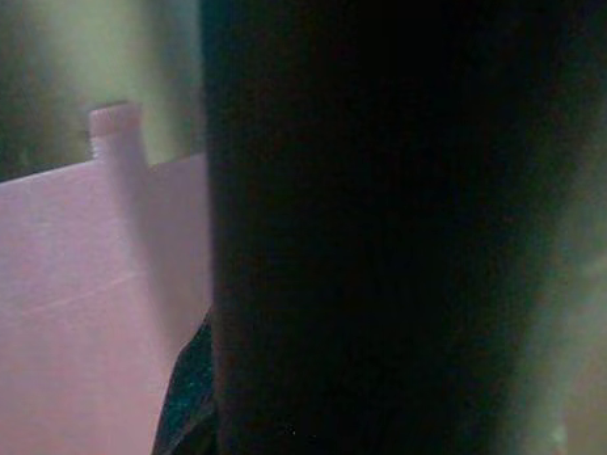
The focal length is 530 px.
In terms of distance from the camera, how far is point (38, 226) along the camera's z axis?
11.77 inches

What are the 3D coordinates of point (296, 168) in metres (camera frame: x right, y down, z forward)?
(-0.001, -0.006, 0.050)

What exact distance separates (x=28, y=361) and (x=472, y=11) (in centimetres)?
34.0

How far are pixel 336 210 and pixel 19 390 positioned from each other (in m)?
0.33

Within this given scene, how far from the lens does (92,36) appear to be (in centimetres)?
29.5

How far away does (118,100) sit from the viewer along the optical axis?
0.31 meters

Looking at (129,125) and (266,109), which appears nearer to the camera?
(266,109)

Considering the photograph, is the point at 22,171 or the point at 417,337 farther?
the point at 22,171

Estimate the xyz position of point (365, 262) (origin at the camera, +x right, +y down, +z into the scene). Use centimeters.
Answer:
(0.6, 0.3, 5.1)

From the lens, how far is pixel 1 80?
27.3 cm

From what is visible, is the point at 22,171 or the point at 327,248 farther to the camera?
the point at 22,171

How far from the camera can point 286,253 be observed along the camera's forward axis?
2.10 inches

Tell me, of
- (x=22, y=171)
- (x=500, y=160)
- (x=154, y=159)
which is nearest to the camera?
(x=500, y=160)

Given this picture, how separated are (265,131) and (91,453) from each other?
1.209 ft

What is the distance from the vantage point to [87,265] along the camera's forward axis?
0.32 m

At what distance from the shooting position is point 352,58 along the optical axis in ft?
0.15

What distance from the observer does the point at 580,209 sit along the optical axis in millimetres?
81

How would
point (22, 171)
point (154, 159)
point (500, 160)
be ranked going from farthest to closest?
1. point (154, 159)
2. point (22, 171)
3. point (500, 160)

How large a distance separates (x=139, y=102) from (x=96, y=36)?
45 mm

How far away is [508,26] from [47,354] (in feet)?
1.12

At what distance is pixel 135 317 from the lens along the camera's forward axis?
0.35 m

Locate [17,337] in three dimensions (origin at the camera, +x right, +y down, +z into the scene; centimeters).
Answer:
(-17.1, 6.6, 30.6)
